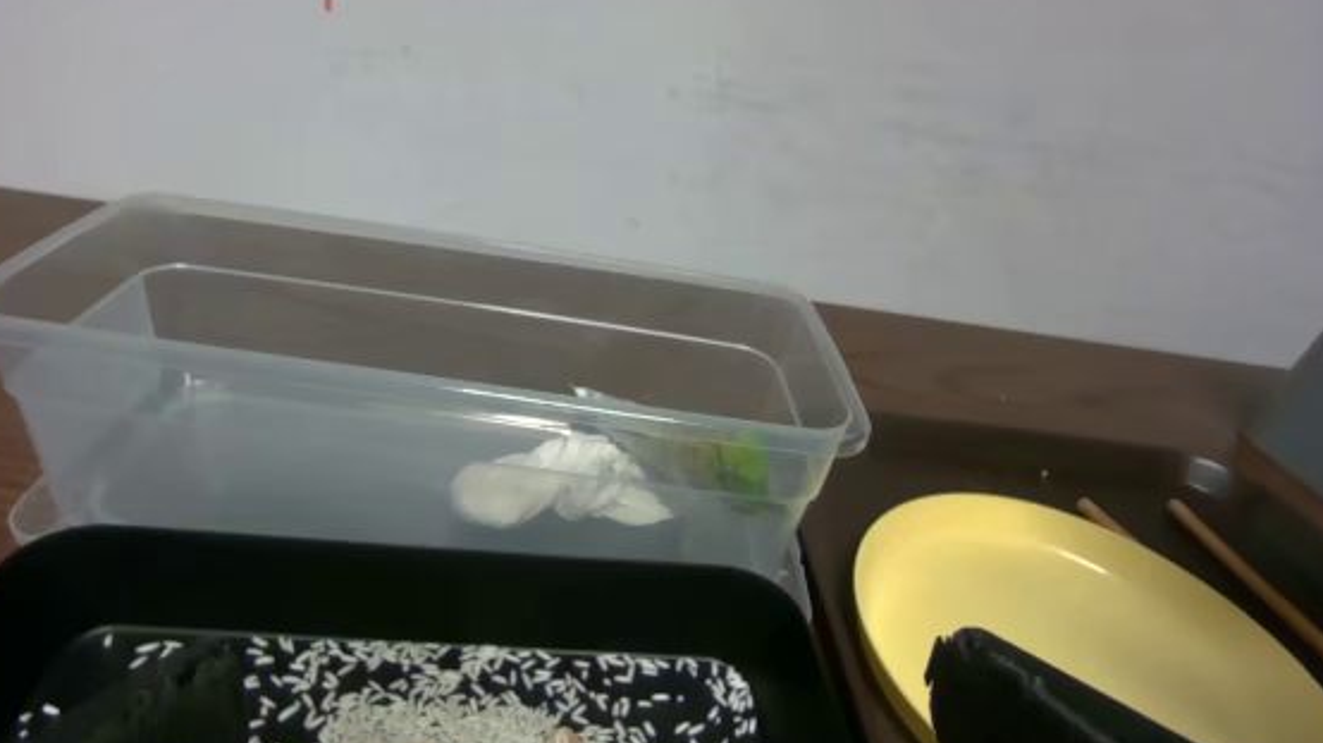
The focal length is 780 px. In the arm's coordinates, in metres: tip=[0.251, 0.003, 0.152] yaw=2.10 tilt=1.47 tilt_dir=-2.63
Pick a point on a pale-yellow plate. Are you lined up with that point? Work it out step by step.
Pale-yellow plate: pixel (999, 565)
Where the gripper would land if lowered straight down: below the picture
Offset right in the picture ≈ 0.220 m
Offset up in the picture ≈ 0.204 m
Picture right, in the arm's axes = (cos(yaw), sin(yaw)) = (cos(2.10), sin(2.10)) = (-0.505, 0.863)
Picture up, in the arm's axes = (-sin(yaw), cos(yaw)) = (-0.863, -0.505)
Move = offset right * picture right + offset up * picture up = 0.220 * (-0.505, 0.863) + 0.204 * (-0.863, -0.505) = (-0.287, 0.087) m
New position = tip + move = (0.251, 0.003) + (-0.287, 0.087) = (-0.036, 0.090) m
Distance to move = sqrt((-0.287)^2 + 0.087^2) = 0.300 m
Lined up (within 0.02 m)? 0.300 >= 0.02, so no
